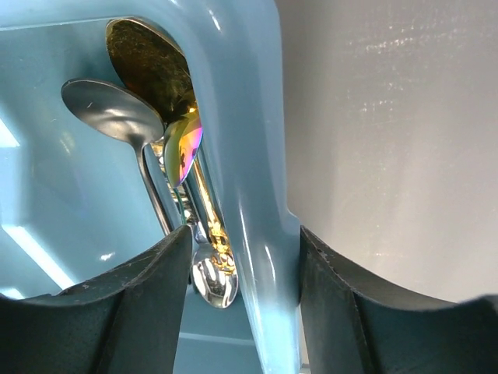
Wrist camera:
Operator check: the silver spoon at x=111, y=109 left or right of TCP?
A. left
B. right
A.
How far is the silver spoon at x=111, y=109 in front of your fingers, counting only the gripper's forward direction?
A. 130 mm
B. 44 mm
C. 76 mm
B.
